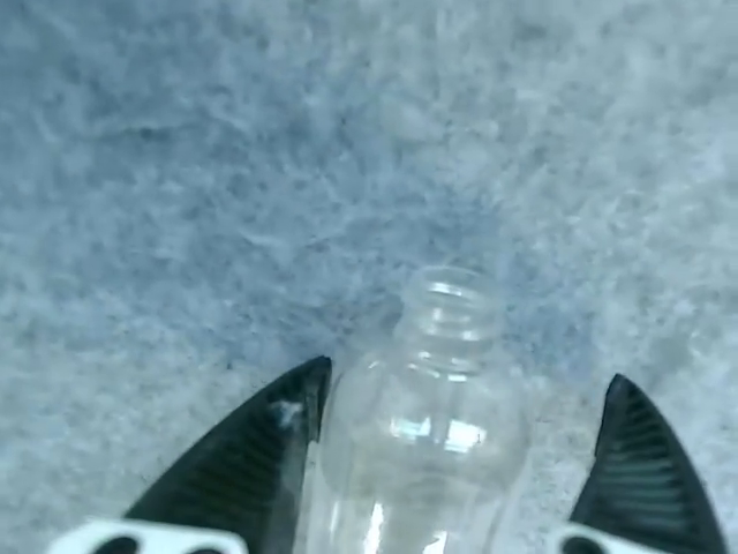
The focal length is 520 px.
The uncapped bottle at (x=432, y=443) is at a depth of 12.2 cm.
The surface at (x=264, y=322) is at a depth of 11.6 cm.
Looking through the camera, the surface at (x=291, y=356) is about 11.9 cm away.
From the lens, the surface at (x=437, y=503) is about 12.8 cm away.
